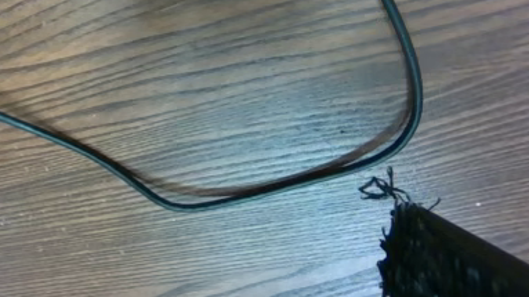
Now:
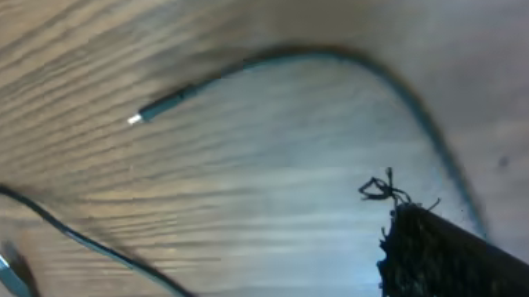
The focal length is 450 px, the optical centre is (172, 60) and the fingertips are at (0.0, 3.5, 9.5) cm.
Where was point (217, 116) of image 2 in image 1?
out of view
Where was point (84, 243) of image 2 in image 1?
[2, 119]
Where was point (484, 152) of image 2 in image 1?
out of view
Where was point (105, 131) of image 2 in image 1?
out of view
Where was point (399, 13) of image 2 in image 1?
out of view
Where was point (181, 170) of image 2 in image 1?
[100, 20]
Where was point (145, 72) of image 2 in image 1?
out of view
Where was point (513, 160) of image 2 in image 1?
out of view
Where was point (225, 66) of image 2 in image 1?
out of view
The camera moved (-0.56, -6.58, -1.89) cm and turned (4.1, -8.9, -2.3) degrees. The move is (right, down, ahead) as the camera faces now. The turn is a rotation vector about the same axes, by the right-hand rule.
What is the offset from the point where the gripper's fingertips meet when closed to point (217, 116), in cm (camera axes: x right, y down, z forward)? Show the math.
In image 1: out of view, so can't triangulate
Estimated depth: about 23.4 cm
Right of the camera = (x - centre x) * depth / focal length = (217 - 172) * 23.4 / 450 = 2.3 cm
Down from the camera = (y - centre y) * depth / focal length = (116 - 60) * 23.4 / 450 = 2.9 cm
Offset = (right, down, depth) - fingertips = (2.3, 2.9, 23.4) - (0.0, 3.5, 9.5) = (2.3, -0.6, 13.9) cm
If I closed now, would that point be between the fingertips? no
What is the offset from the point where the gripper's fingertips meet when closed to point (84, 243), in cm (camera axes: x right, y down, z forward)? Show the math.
In image 1: (2, 119)
Lens distortion: small
With the camera's turn undone = (2, 119) rotated by (-4.1, 8.9, 2.3) degrees = (74, 143)
Disparity in y = 143 - 243 = -100 px
Pixels from centre = 143 - 60 = 83 px
Depth = (focal length * move down - pixels from centre * move ahead) / disparity = (450 * (-6.58) - 83 * (-1.89)) / (-100) = (-2961 - (-156.87)) / (-100) = -2804.13 / (-100) = 28.0 cm
Right of the camera = (x - centre x) * depth / focal length = (84 - 172) * 28.0 / 450 = -5.5 cm
Down from the camera = (y - centre y) * depth / focal length = (243 - 60) * 28.0 / 450 = 11.4 cm
Offset = (right, down, depth) - fingertips = (-5.5, 11.4, 28.0) - (0.0, 3.5, 9.5) = (-5.5, 7.9, 18.5) cm
If I closed now, would that point be between the fingertips? no
